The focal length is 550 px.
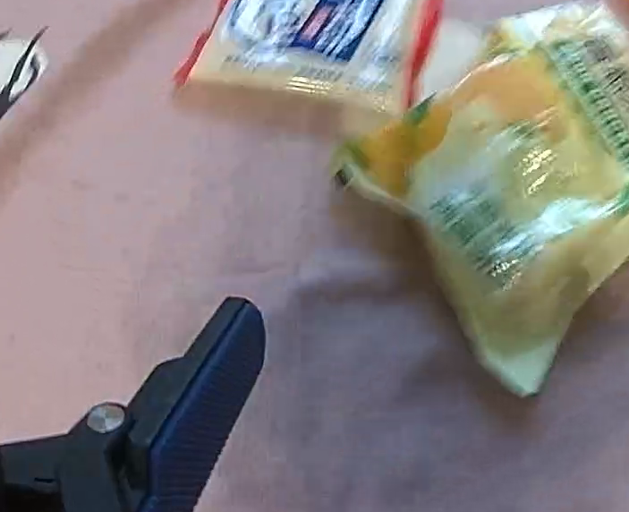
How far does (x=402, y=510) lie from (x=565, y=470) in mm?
50

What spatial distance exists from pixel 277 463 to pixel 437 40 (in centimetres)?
16.6

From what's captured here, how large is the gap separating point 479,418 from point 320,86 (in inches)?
4.81

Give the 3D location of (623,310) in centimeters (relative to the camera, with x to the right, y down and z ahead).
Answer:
(9.9, 2.1, 15.9)

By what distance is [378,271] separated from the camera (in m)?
0.17

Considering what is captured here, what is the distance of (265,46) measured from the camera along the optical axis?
19.5 cm

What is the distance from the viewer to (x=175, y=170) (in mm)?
190

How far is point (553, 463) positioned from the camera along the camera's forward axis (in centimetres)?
14.5

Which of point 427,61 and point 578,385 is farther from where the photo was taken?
point 427,61

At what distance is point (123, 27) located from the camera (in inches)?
8.33

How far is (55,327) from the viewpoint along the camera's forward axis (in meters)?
0.17

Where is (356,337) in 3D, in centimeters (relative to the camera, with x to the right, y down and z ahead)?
(1.2, 2.5, 16.7)

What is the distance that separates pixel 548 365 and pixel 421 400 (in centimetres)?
4.0

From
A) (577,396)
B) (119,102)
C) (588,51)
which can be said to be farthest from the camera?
(119,102)

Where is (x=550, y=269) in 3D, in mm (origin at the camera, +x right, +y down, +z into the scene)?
(67, 5, 148)

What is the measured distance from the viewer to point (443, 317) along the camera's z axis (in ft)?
0.54

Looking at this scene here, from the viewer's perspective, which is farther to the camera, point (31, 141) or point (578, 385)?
point (31, 141)

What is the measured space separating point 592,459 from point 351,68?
0.508 feet

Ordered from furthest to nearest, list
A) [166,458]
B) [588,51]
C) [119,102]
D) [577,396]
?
[119,102] > [588,51] > [577,396] > [166,458]

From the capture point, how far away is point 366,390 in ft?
0.53

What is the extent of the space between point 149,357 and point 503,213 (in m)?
0.12

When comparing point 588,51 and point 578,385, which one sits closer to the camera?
point 578,385

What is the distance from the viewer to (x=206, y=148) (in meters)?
0.19
